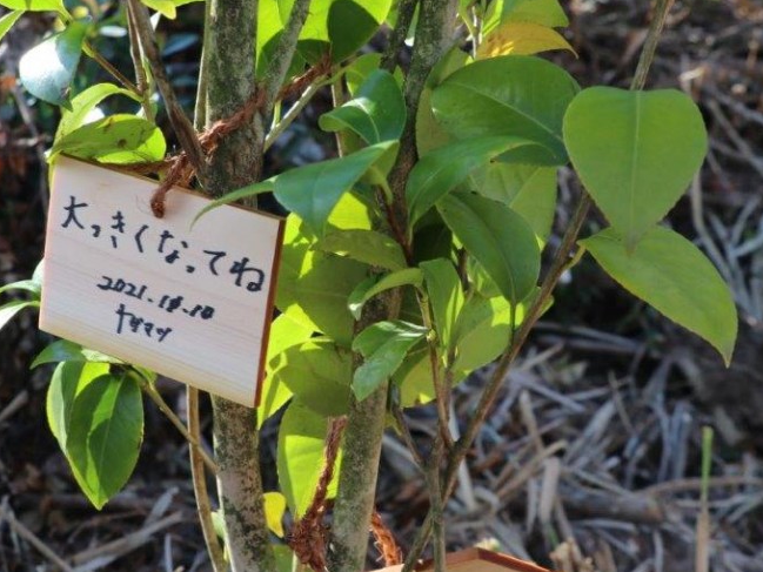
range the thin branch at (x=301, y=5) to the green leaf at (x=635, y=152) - 21.2 cm
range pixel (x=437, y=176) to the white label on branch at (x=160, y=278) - 16.2 cm
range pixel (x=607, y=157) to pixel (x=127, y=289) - 27.0 cm
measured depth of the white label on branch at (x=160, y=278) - 98.8 cm
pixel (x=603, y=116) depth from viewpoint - 87.5 cm
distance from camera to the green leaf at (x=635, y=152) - 86.4 cm
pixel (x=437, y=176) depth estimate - 91.7 cm
